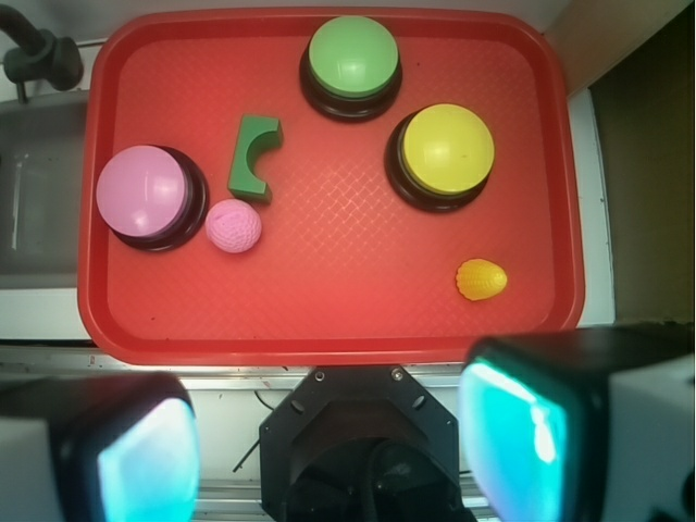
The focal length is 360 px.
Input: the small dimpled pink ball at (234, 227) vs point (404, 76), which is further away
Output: point (404, 76)
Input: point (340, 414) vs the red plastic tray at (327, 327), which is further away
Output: the red plastic tray at (327, 327)
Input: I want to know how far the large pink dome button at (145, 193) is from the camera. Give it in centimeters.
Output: 26.1 centimeters
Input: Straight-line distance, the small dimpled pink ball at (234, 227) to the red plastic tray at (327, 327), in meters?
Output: 0.106 meters
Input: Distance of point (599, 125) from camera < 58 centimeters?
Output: yep
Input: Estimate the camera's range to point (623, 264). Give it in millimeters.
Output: 300 millimeters
